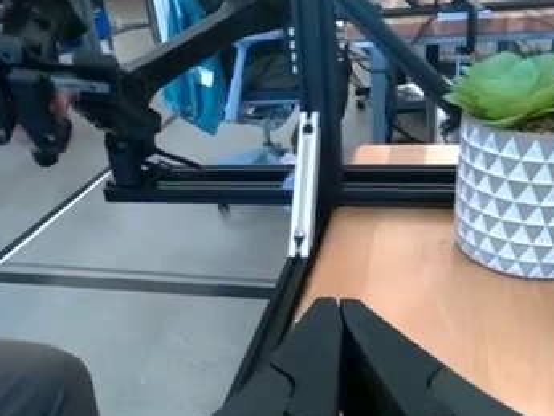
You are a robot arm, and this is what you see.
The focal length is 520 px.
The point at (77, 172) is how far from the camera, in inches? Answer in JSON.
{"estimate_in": 123.2}
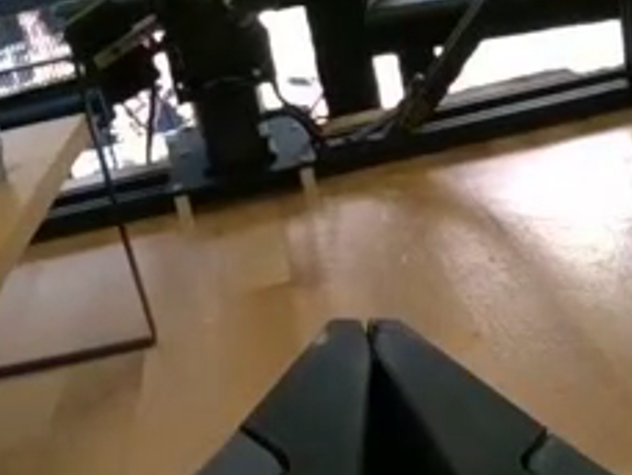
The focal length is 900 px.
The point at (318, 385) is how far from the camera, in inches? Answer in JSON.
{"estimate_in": 3.4}
